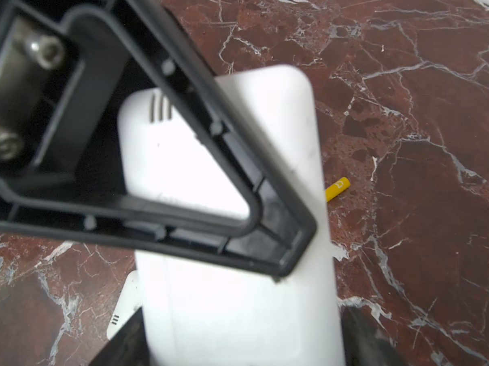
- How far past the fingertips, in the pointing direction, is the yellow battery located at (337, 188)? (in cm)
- 16.4 centimeters.
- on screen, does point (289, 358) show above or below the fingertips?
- Below.
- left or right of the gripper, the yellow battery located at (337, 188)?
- Right.
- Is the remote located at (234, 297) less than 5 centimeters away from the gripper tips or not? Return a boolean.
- True
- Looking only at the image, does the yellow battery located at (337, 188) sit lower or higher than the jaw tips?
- Higher.
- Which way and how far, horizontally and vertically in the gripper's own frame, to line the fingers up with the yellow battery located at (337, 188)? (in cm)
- Right: 9.3 centimeters, down: 5.2 centimeters.
